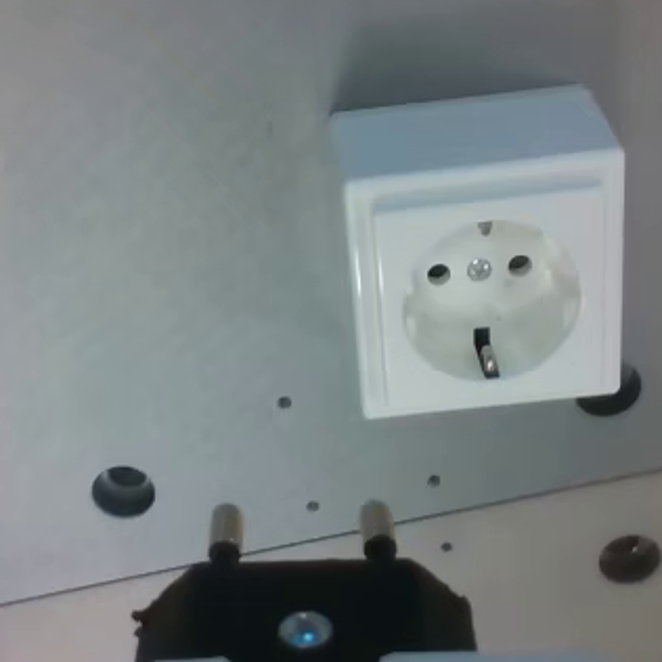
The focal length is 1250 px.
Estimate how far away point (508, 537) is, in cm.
37.5
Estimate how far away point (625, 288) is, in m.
0.339
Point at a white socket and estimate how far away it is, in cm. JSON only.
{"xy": [484, 202], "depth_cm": 27.7}
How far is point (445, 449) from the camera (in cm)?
36.1
